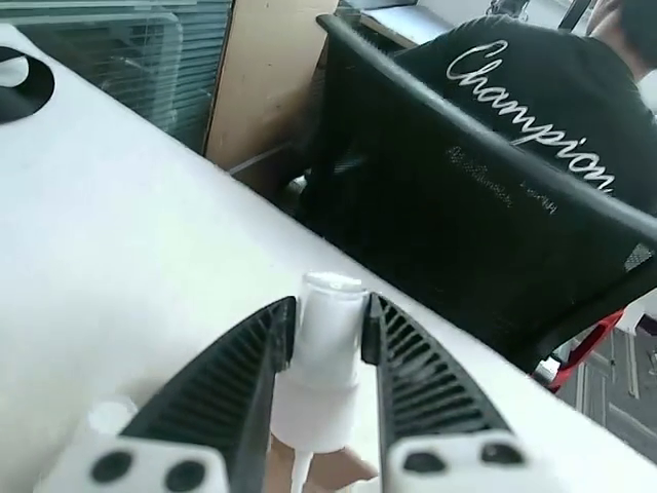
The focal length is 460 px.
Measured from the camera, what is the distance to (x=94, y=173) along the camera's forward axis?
487 millimetres

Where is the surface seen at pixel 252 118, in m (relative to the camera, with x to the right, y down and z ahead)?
(-0.319, -0.459, 1.659)

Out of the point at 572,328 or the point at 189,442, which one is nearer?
the point at 189,442

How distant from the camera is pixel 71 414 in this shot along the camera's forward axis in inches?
11.89

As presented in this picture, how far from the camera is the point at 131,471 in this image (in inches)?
2.83

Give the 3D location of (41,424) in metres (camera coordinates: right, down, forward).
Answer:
(-0.188, 0.112, 0.291)

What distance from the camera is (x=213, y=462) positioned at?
0.074 m

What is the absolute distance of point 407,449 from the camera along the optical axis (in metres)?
0.079

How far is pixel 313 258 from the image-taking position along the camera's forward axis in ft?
1.725

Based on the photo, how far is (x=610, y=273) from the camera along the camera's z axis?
0.529m

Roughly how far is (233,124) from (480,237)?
1.236 m

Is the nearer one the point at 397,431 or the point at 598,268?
the point at 397,431

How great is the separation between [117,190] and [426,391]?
46.8cm

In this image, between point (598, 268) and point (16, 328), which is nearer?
point (16, 328)

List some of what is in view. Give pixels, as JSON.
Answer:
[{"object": "black mesh chair", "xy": [462, 205]}]

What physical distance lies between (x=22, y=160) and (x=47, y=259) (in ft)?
0.457

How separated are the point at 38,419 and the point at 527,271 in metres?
0.510

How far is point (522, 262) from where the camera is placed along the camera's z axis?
1.851 feet
